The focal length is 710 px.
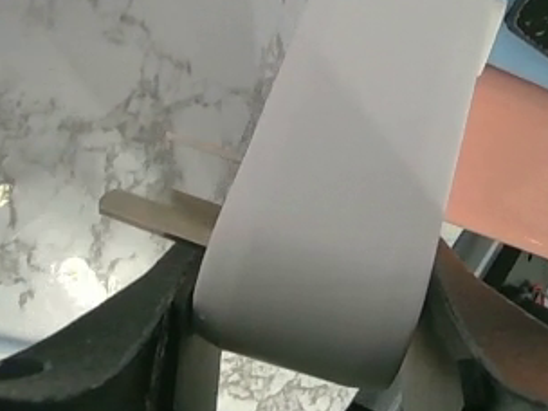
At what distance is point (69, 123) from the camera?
161 millimetres

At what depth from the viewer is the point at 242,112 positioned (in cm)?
20.0

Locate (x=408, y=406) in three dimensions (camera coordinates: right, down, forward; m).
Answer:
(0.022, 0.033, 0.119)

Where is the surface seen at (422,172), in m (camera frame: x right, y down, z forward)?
(0.022, -0.005, 0.105)

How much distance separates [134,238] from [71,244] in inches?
0.73

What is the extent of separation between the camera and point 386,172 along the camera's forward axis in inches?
4.11

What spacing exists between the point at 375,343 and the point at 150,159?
99 mm

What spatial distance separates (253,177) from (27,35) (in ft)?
0.23

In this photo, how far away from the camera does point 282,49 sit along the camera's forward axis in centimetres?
20.4

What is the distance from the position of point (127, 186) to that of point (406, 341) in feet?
0.32

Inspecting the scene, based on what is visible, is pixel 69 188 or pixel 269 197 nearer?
pixel 269 197

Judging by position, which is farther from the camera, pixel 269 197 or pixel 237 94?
pixel 237 94

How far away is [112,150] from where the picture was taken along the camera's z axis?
172 mm

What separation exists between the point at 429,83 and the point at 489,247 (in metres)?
0.28

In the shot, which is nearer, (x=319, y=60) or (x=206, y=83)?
(x=319, y=60)

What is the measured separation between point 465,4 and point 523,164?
0.180ft

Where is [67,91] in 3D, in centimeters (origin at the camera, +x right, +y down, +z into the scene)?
(-4.6, -2.5, 15.8)

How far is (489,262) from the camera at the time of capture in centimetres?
37.2

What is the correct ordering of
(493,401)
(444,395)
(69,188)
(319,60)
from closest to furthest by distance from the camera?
(493,401) → (444,395) → (319,60) → (69,188)

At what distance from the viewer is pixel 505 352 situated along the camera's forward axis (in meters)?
0.08

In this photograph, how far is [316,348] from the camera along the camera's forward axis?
0.10 metres

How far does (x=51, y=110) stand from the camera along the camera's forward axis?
0.16 m

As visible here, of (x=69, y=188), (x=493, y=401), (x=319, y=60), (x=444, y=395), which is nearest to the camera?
(x=493, y=401)
